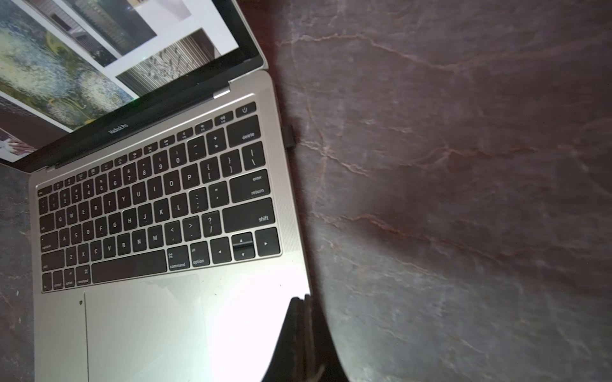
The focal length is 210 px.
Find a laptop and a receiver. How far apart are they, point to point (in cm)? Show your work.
Laptop: at (185, 330), depth ≈ 16.5 cm
Receiver: at (289, 136), depth ≈ 15.1 cm
Offset in the image plane ≈ 16.0 cm
Depth offset = 16.5 - 15.1 = 1.4 cm
Distance = √(offset in the image plane² + depth offset²) = √(16.0² + 1.4²) = 16.1 cm
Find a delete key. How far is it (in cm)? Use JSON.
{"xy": [247, 132], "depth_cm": 15.8}
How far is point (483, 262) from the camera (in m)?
0.115
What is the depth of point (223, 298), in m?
0.156
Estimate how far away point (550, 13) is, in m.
0.113
